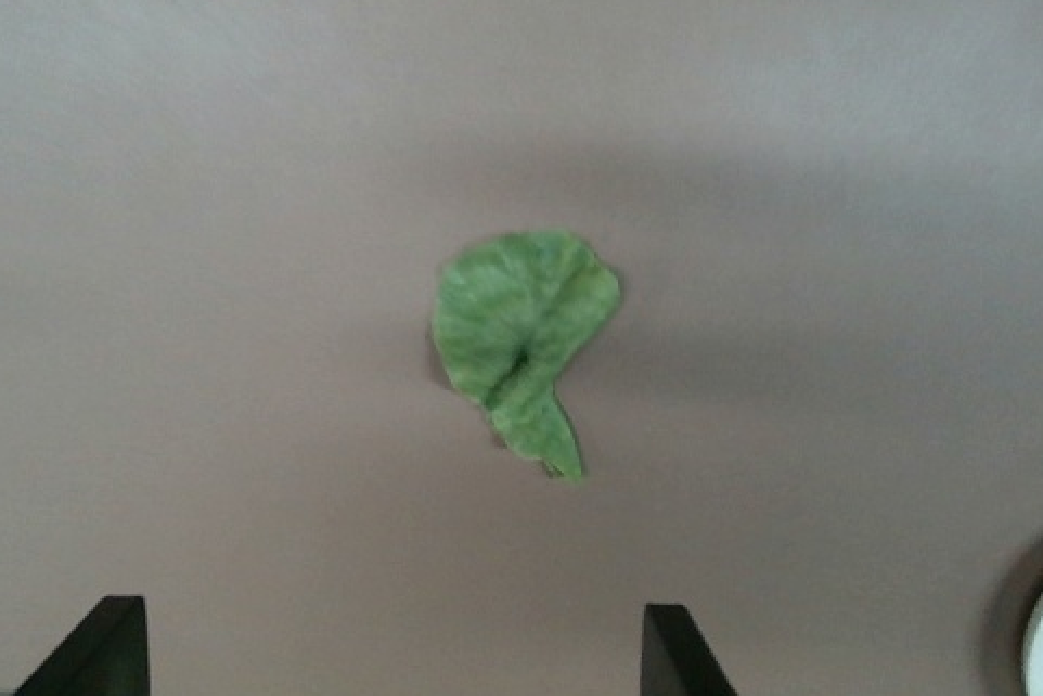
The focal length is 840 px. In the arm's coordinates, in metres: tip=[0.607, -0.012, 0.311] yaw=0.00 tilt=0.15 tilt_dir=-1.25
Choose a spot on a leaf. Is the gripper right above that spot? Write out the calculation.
Leaf: at (525, 298)
Where the gripper would land: (403, 311)
Gap right in the image: about 0.068 m
Gap up in the image: about 0.007 m
Image right, in the arm's axes = (cos(yaw), sin(yaw)) = (cos(0.00), sin(0.00)) = (1.000, 0.000)
Image up, in the arm's axes = (-sin(yaw), cos(yaw)) = (0.000, 1.000)
Move = gap right * image right + gap up * image up = 0.068 * (1.000, 0.000) + 0.007 * (0.000, 1.000) = (0.068, 0.007) m
New position = tip + move = (0.607, -0.012) + (0.068, 0.007) = (0.675, -0.005) m
Length of the move = sqrt(0.068^2 + 0.007^2) = 0.068 m
Lined up (within 0.02 m)? 0.068 >= 0.02, so no
